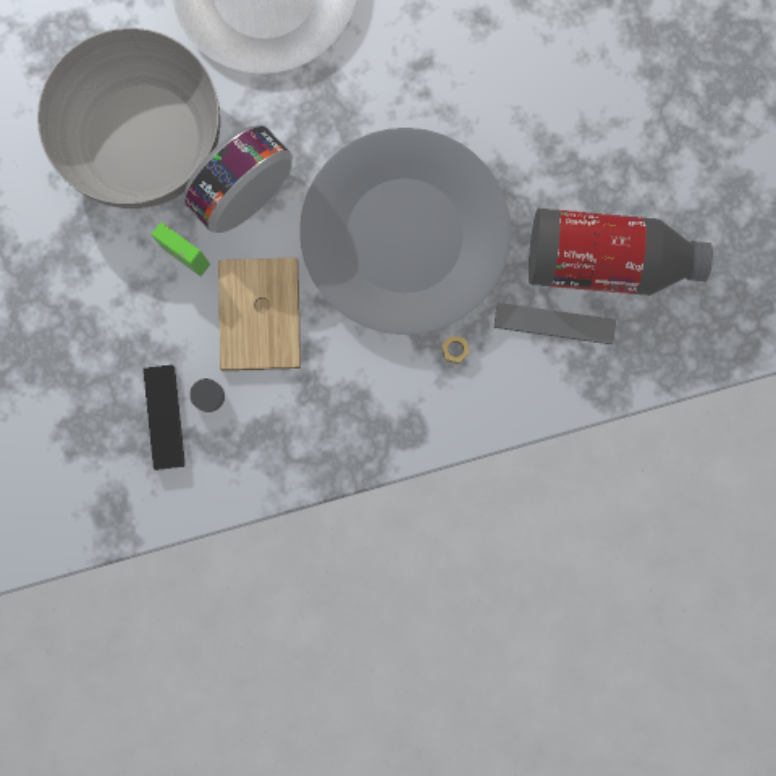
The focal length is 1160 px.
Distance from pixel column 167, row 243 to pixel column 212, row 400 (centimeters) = 12.3 cm
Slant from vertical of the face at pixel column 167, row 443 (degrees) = 90 deg
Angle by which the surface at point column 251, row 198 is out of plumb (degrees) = 0 deg
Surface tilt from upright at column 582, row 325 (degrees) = 90 deg
